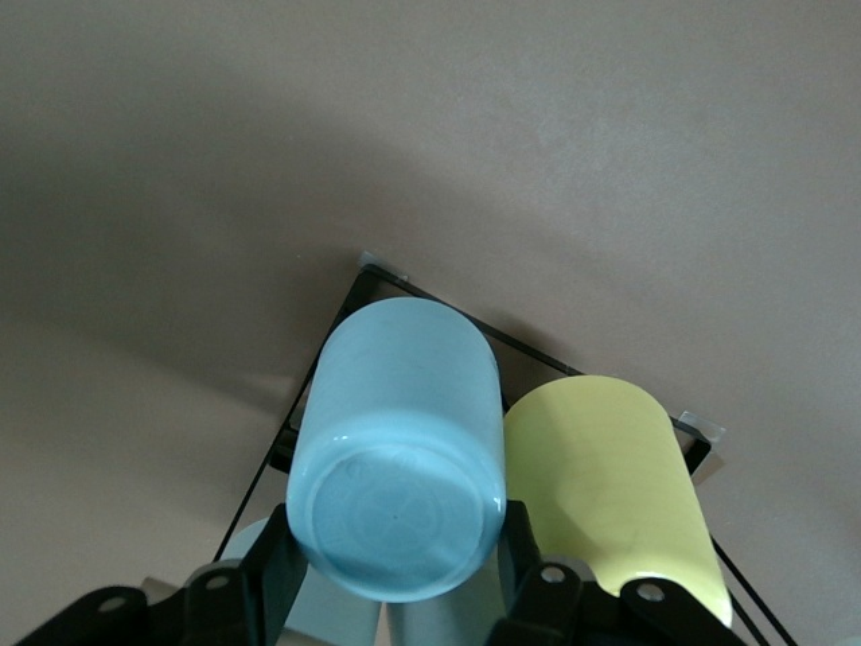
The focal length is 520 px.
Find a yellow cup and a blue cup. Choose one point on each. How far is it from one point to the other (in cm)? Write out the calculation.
Yellow cup: at (614, 490), depth ≈ 16.5 cm
Blue cup: at (398, 452), depth ≈ 12.5 cm
Offset across the image ≈ 6.9 cm
Depth offset = 16.5 - 12.5 = 4.0 cm
Straight-line distance = √(offset across the image² + depth offset²) = √(6.9² + 4.0²) = 8.0 cm
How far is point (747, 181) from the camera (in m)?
0.267
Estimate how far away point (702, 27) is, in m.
0.243
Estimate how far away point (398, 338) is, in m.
0.158
